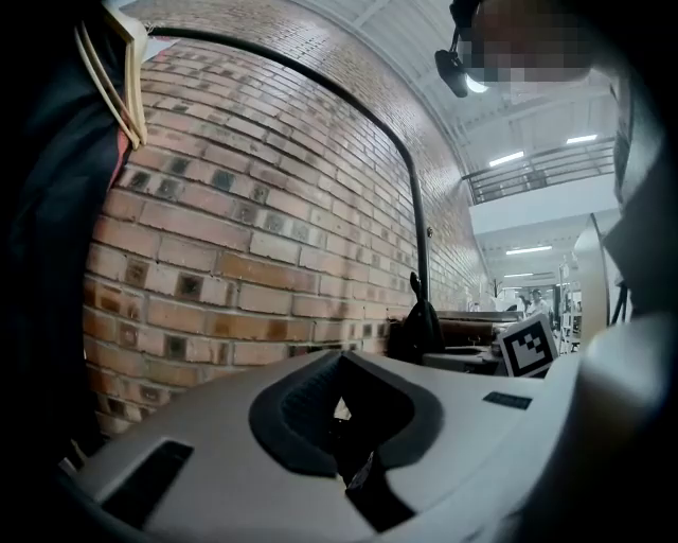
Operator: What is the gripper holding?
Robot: It isn't clear from this view that the gripper is holding anything.
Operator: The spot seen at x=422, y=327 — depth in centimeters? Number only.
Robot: 28.1
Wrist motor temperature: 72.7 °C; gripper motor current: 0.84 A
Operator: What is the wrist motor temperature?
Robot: 72.7 °C
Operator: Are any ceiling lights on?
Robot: Yes, several are lit.
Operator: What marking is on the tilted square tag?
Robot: It has a blocky black-and-white pattern, like a fiducial marker.
